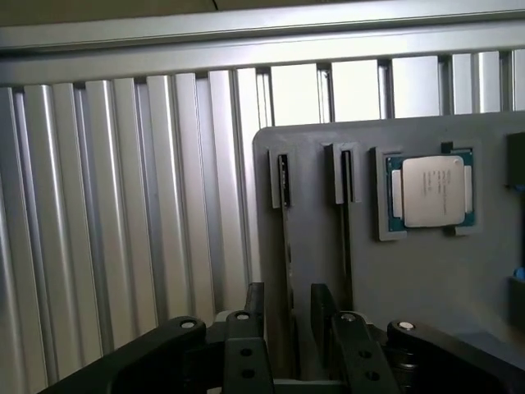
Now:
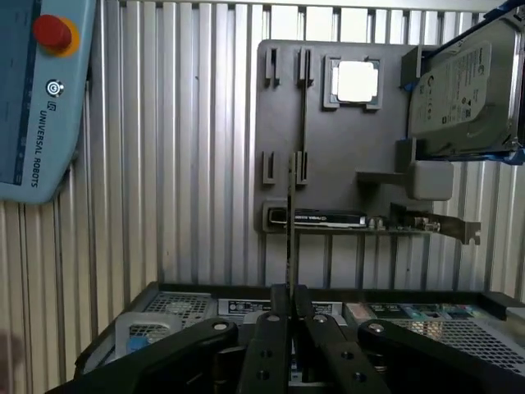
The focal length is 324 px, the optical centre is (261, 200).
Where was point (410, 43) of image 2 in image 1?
[516, 105]
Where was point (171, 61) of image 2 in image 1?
[108, 175]
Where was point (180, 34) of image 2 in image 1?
[118, 128]
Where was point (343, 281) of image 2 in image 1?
out of view
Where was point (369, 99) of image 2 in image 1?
[460, 220]
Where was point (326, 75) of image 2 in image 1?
[379, 183]
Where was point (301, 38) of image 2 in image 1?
[326, 114]
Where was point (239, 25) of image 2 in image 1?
[217, 103]
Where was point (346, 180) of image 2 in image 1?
hidden
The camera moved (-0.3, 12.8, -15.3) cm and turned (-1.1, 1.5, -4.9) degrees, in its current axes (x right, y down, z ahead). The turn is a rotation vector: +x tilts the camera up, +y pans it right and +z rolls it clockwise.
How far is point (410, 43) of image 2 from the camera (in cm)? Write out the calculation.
Same point in image 1: (516, 105)
Lens distortion: small
With the camera's turn undone = (516, 105) rotated by (1.1, -1.5, 4.9) degrees = (511, 122)
Parallax in x = 511 − 410 = 101 px
Pixels from centre = 511 − 261 = 250 px
Depth = (focal length × move right − pixels from centre × move ahead) ÷ parallax = (324 × (-0.3) − 250 × (-15.3)) ÷ 101 = (-97.2 − (-3825)) ÷ 101 = 3727.8 ÷ 101 = 36.9 cm
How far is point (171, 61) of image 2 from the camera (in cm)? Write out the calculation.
Same point in image 1: (108, 175)
Lens distortion: small
With the camera's turn undone = (108, 175) rotated by (1.1, -1.5, 4.9) degrees = (100, 155)
Parallax in y = 155 − 61 = 94 px
Pixels from centre = 155 − 200 = -45 px
Depth = (focal length × move down − pixels from centre × move ahead) ÷ parallax = (324 × 12.8 − (-45) × (-15.3)) ÷ 94 = (4147.2 − 688.5) ÷ 94 = 3458.7 ÷ 94 = 36.8 cm
